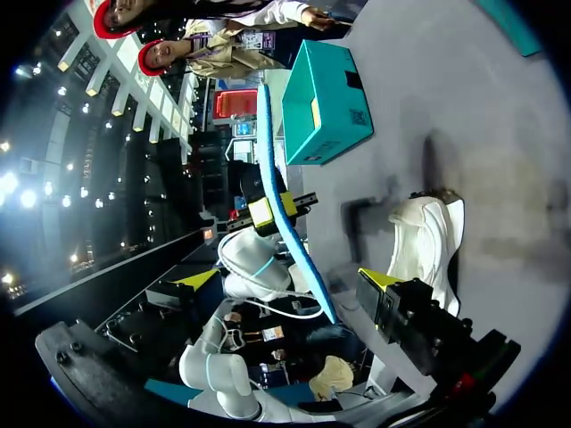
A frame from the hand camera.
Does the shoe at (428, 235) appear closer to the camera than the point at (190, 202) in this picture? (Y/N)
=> Y.
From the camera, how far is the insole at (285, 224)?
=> Depth: 15.4 cm.
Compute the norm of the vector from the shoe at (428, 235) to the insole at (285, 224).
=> roughly 18.3 cm
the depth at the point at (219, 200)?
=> 740.3 cm or so.
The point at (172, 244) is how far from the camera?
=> Close to 688.9 cm.
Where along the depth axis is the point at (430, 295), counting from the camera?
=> That's 6.1 cm.
